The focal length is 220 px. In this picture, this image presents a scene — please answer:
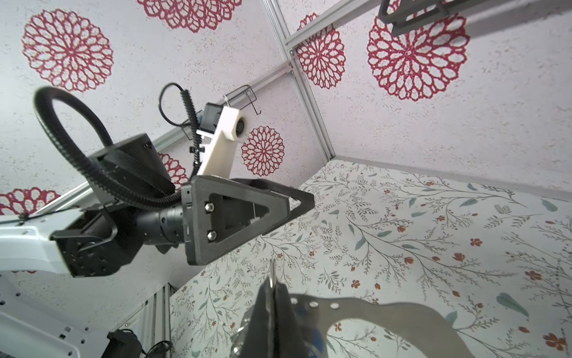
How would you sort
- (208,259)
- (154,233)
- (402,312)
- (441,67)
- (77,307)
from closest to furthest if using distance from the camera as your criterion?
1. (208,259)
2. (154,233)
3. (402,312)
4. (441,67)
5. (77,307)

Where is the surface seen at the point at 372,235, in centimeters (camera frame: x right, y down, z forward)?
(19.0, 11.6, 50.0)

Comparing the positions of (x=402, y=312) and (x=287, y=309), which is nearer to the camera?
(x=287, y=309)

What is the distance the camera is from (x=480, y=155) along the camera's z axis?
1.632 feet

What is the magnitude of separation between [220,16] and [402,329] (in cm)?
82.0

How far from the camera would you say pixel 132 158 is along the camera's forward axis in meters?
0.21

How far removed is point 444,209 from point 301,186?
0.43 meters

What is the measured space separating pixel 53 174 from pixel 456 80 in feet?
3.09

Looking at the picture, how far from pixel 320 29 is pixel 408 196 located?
1.541 ft

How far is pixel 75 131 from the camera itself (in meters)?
0.52

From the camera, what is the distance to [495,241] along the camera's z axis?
38.4cm

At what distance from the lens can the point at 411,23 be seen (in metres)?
0.36

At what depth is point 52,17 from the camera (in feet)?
1.52

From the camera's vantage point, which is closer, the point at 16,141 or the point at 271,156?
the point at 16,141

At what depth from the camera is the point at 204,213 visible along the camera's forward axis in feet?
0.54

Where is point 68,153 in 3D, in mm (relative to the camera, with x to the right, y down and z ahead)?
(-141, -15, 133)

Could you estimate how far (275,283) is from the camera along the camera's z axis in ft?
0.30

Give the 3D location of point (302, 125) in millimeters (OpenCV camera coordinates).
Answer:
(61, -194, 851)

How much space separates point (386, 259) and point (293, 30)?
67.6cm

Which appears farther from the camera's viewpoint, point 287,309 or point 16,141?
point 16,141

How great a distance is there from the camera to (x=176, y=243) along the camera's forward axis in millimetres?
237

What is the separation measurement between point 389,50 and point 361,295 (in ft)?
1.64

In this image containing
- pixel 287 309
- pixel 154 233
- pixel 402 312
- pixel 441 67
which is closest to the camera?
pixel 287 309
